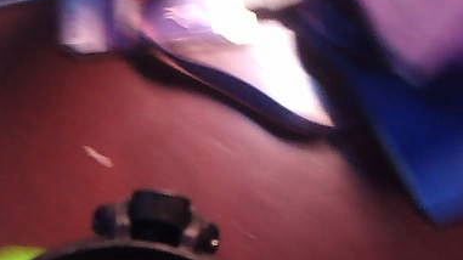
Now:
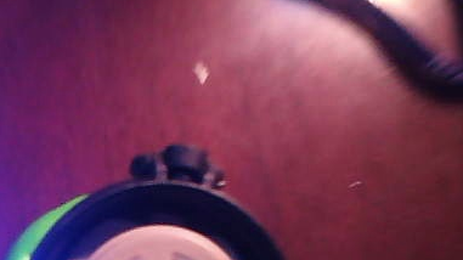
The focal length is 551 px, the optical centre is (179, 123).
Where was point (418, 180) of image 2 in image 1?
[301, 222]
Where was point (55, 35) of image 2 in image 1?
out of view
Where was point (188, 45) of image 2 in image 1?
[88, 138]
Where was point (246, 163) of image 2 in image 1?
hidden
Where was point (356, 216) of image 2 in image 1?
out of view
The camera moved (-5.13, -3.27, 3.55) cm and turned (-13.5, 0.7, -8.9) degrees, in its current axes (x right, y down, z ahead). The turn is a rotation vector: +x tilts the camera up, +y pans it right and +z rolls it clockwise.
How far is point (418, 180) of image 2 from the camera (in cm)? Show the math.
Same point in image 1: (301, 222)
Lens distortion: small
Without the rotation = (301, 222) rotated by (13.5, -0.7, 8.9) degrees = (285, 108)
Disparity in x = 285 − 418 = -133 px
Pixels from centre = 285 − 179 = 106 px
Depth = (focal length × move right − pixels from centre × move ahead) / disparity = (551 × (-5.13) − 106 × 3.55) / (-133) = (-2826.63 − 376.3) / (-133) = -3202.93 / (-133) = 24.1 cm
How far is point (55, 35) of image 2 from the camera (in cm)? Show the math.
Same point in image 1: out of view, so can't triangulate
Estimated depth ≈ 24.3 cm
